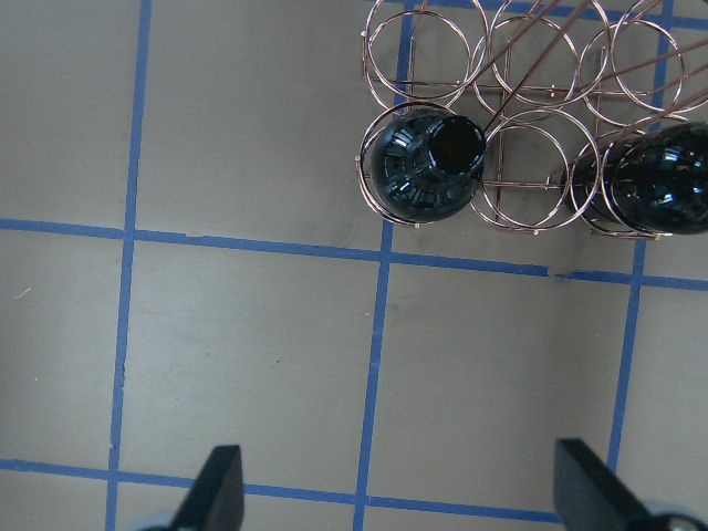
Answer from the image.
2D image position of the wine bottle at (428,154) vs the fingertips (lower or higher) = higher
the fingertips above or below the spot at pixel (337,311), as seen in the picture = below
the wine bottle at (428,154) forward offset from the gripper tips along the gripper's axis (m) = 0.077
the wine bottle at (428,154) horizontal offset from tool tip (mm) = right by 20
